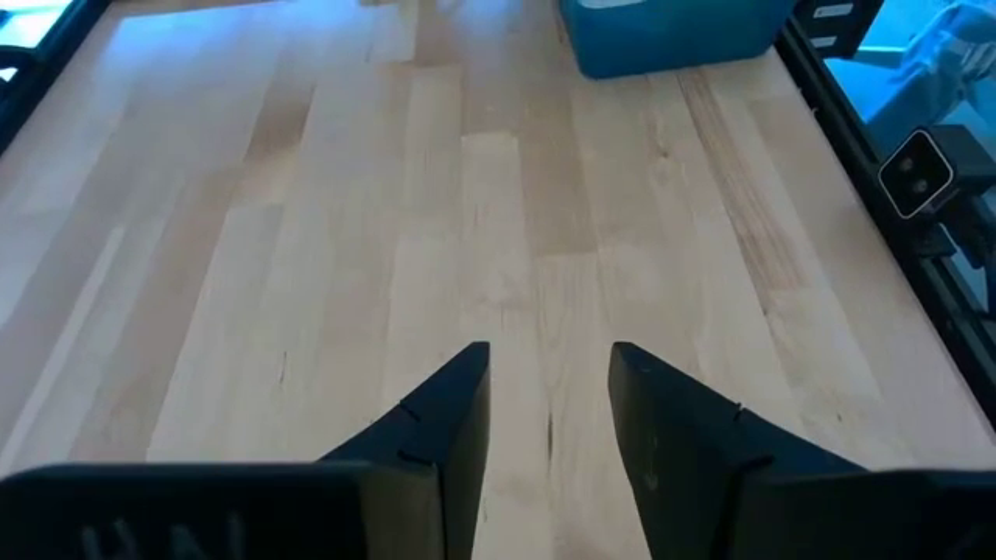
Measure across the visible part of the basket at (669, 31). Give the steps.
Real size: about 17.8 cm
Edge pixels: (570, 39), (775, 39)
Apparent size = 775 - 570 = 205 px
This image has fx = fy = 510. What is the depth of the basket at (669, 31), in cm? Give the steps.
Distance = focal length * real size / apparent size = 510 * 17.8 / 205 = 44.3 cm
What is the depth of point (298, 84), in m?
0.485
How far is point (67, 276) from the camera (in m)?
0.377
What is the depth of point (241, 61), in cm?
51.7
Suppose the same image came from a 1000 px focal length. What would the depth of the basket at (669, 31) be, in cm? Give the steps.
Distance = focal length * real size / apparent size = 1000 * 17.8 / 205 = 86.8 cm
